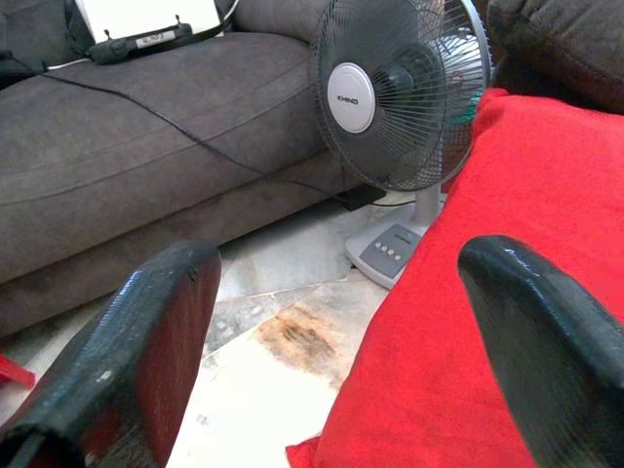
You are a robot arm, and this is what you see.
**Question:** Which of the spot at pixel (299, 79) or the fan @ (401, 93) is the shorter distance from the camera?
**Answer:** That's the fan @ (401, 93).

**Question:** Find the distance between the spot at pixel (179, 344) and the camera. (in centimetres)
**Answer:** About 7.3 centimetres.

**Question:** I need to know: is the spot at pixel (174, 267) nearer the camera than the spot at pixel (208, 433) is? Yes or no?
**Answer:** Yes

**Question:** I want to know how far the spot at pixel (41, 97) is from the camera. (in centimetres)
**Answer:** I'd estimate 69.5 centimetres.

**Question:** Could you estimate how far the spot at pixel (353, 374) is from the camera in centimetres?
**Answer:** Approximately 47.1 centimetres.

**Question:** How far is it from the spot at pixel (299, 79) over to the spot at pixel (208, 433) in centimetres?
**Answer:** My estimate is 64.3 centimetres.

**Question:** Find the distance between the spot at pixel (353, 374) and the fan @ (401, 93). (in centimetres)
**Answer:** Roughly 38.3 centimetres.

